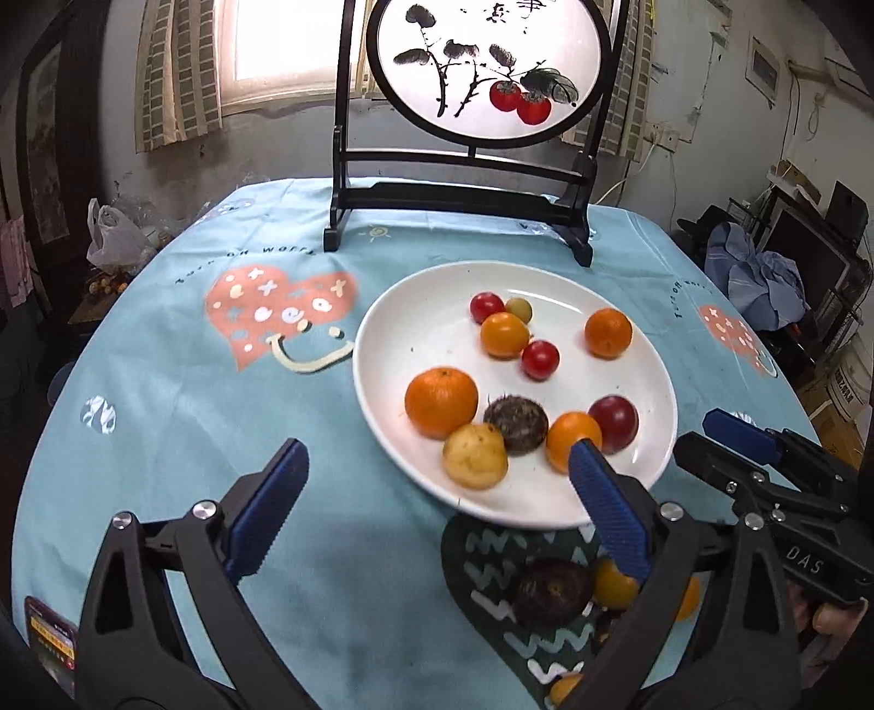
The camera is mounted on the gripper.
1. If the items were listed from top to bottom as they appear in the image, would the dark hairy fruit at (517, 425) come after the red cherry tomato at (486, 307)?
yes
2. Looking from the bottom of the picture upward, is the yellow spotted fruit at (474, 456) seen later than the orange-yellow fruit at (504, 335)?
no
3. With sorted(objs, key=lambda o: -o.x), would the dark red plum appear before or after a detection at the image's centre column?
before
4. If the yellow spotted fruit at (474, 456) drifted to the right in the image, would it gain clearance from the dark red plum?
no
